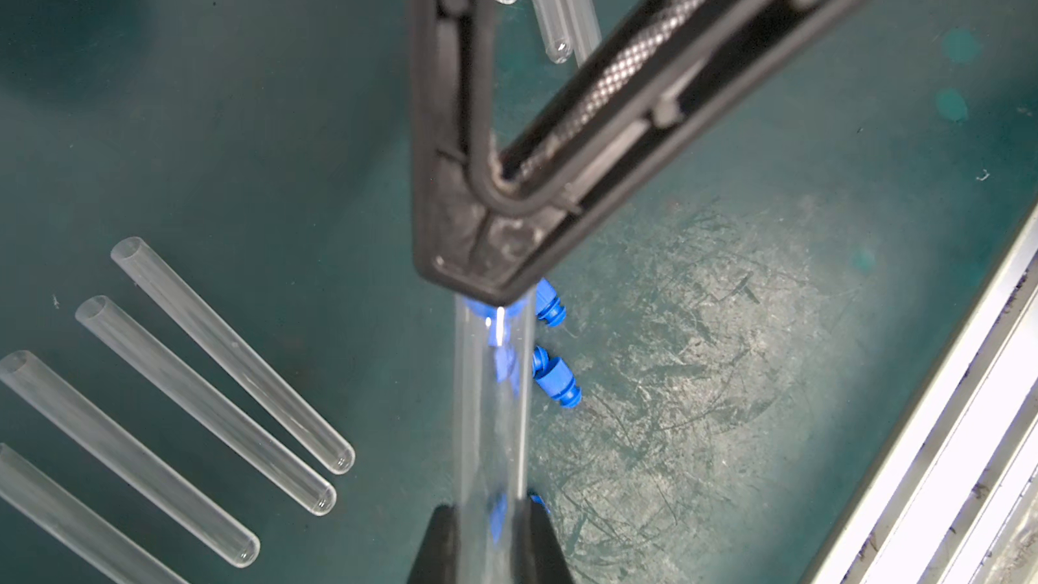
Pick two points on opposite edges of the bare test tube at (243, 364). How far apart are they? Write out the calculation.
Real size ~ 15.5 cm
Opposite edges: (119, 242), (349, 469)
Size in the image = sqrt((349 - 119)**2 + (469 - 242)**2) = 323 px
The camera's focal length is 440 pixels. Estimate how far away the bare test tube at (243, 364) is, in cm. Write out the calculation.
Distance from the camera = focal length * real size / size in the image = 440 * 15.5 / 323 = 21.1 cm
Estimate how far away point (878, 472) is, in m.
0.210
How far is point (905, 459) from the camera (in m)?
0.209
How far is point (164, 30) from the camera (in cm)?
22.0
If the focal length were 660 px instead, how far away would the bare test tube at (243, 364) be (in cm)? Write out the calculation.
Distance from the camera = focal length * real size / size in the image = 660 * 15.5 / 323 = 31.7 cm
